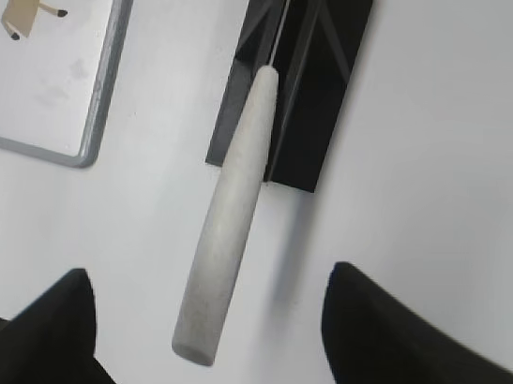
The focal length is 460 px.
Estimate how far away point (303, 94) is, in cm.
31.2
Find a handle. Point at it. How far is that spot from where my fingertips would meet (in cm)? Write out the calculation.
Where the fingertips would meet: pixel (210, 303), depth ~ 12.1 cm
Handle: pixel (222, 243), depth ~ 18.2 cm
Ahead = object depth - fingertip depth = 18.2 - 12.1 = 6.1 cm
Right of the fingertips ~ 0.4 cm
Down from the fingertips ~ -1.1 cm
Distance = sqrt(ahead**2 + right**2 + down**2) = sqrt(6.1**2 + 0.4**2 + (-1.1)**2) = 6.2 cm
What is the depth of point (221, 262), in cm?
18.3
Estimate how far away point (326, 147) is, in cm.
31.5
